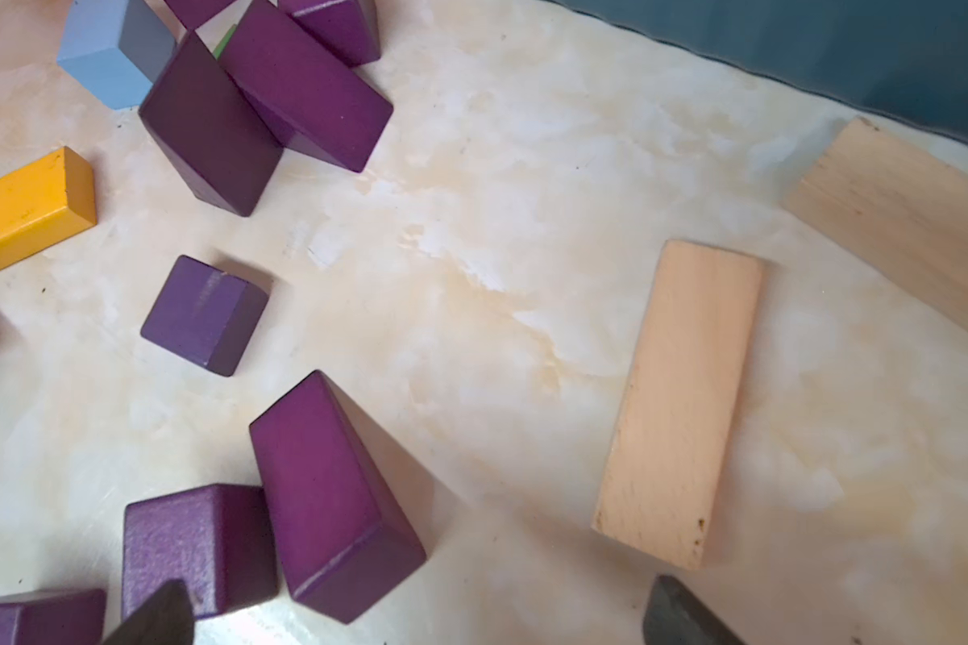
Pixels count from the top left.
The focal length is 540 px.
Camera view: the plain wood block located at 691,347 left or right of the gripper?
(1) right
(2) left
(1)
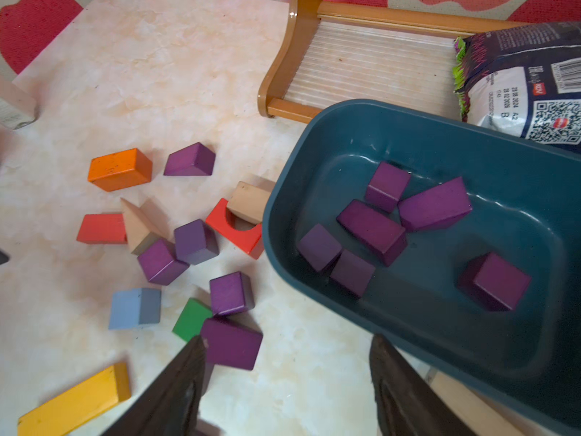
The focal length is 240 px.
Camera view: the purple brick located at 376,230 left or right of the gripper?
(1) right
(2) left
(1)
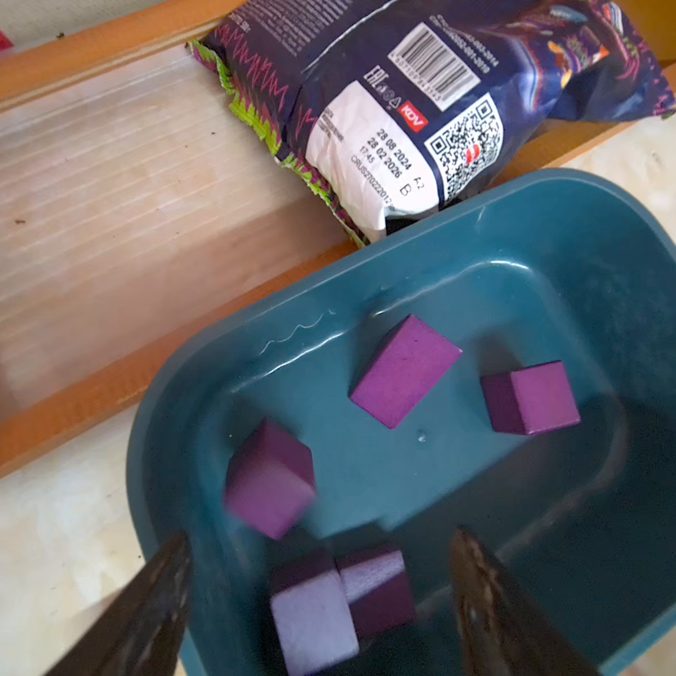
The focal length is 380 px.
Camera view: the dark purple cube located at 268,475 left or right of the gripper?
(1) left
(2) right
(1)
